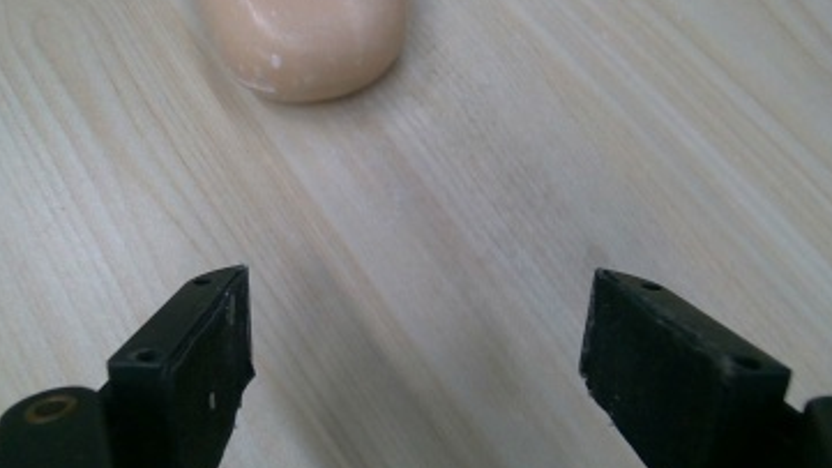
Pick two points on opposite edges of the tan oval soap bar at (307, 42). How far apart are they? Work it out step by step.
Real size ≈ 4.7 cm
Edges: (217, 42), (402, 42)
Size in the image = 402 − 217 = 185 px
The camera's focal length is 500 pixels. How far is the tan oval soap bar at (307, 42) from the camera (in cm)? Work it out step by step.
Depth = focal length × real size ÷ size in the image = 500 × 4.7 ÷ 185 = 12.7 cm
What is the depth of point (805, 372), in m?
0.128
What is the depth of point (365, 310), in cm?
13.2
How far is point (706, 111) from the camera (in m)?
0.140
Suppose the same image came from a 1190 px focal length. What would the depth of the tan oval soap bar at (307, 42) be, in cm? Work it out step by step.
Depth = focal length × real size ÷ size in the image = 1190 × 4.7 ÷ 185 = 30.2 cm
